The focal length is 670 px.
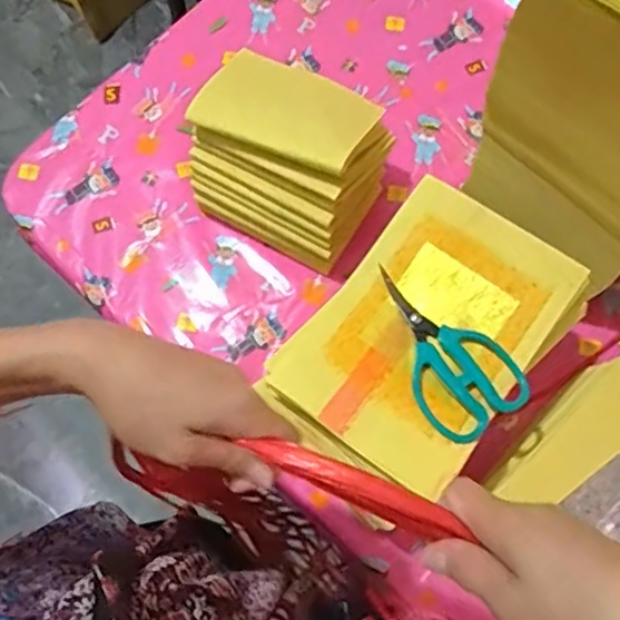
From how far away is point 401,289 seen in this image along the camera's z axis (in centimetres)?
55.3

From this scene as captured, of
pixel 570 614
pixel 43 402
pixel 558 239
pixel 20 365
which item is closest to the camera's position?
pixel 570 614

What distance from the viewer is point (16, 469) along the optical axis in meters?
1.38

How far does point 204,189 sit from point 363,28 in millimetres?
283

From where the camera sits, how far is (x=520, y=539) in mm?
301

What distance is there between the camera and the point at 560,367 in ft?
2.16

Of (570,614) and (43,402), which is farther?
(43,402)

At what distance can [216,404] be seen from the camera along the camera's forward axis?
339mm

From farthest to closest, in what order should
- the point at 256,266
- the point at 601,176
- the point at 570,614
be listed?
the point at 256,266, the point at 601,176, the point at 570,614

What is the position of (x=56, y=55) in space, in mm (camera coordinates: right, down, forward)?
(-597, -599, 1587)

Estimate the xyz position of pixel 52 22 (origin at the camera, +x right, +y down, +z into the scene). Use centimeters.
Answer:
(-60.7, -67.8, 159.3)

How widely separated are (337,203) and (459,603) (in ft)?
1.22

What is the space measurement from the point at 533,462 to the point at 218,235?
37.3cm

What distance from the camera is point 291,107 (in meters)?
0.61

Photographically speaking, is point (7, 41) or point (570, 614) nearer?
point (570, 614)

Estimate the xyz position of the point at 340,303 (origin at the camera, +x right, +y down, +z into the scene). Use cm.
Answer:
(2.5, -0.6, 55.8)

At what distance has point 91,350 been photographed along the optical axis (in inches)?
13.12

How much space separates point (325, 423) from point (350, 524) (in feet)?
0.51

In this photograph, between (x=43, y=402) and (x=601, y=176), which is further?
(x=43, y=402)

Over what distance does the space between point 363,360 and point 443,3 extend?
472mm

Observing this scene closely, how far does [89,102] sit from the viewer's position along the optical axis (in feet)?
2.43

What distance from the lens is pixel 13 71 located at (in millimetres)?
1605

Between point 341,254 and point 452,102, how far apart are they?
0.22 m
